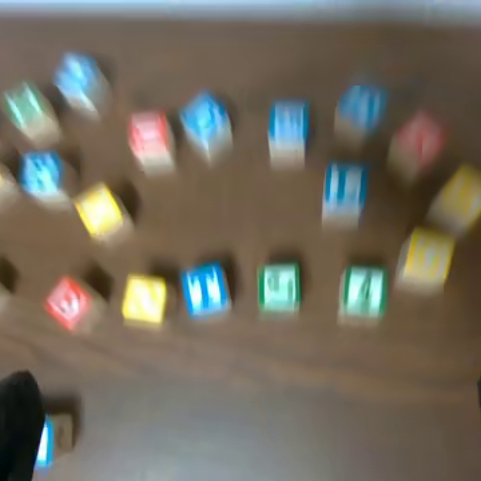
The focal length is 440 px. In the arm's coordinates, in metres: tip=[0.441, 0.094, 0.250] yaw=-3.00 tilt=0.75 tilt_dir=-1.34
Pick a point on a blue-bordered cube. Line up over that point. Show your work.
Blue-bordered cube: pixel (205, 281)
Going straight down, the gripper lands at: (274, 386)
Error right in the image ≈ -0.051 m
Error up in the image ≈ 0.076 m
Image right, in the arm's axes = (cos(yaw), sin(yaw)) = (cos(-3.00), sin(-3.00)) = (-0.990, -0.141)
Image up, in the arm's axes = (-sin(yaw), cos(yaw)) = (0.141, -0.990)
Move = error right × image right + error up × image up = -0.051 × (-0.990, -0.141) + 0.076 × (0.141, -0.990) = (0.061, -0.068) m
Target = tip + move = (0.441, 0.094) + (0.061, -0.068) = (0.502, 0.026) m
Distance to move = √(0.061² + (-0.068)²) = 0.091 m
Lined up already (within 0.02 m)? 0.091 ≥ 0.02, so no
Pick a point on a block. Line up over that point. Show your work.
Block: pixel (457, 207)
Going straight down, the gripper lands at: (274, 386)
Error right in the image ≈ 0.140 m
Error up in the image ≈ 0.129 m
Image right, in the arm's axes = (cos(yaw), sin(yaw)) = (cos(-3.00), sin(-3.00)) = (-0.990, -0.141)
Image up, in the arm's axes = (-sin(yaw), cos(yaw)) = (0.141, -0.990)
Move = error right × image right + error up × image up = 0.140 × (-0.990, -0.141) + 0.129 × (0.141, -0.990) = (-0.120, -0.147) m
Target = tip + move = (0.441, 0.094) + (-0.120, -0.147) = (0.321, -0.053) m
Distance to move = √((-0.120)² + (-0.147)²) = 0.190 m
Lined up already (within 0.02 m)? 0.190 ≥ 0.02, so no
